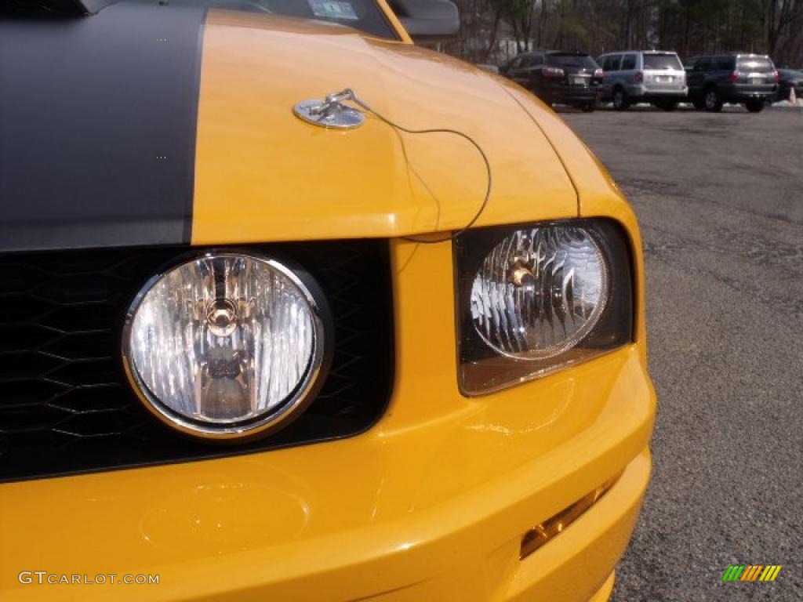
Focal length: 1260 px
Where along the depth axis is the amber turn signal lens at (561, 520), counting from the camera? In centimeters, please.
about 126.7 cm
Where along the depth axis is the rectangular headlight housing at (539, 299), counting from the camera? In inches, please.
about 51.9 in
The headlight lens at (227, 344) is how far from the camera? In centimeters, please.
about 119.2 cm
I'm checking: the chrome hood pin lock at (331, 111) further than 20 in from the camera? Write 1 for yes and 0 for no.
1
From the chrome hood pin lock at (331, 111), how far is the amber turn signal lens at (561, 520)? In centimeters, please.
about 47.9 cm
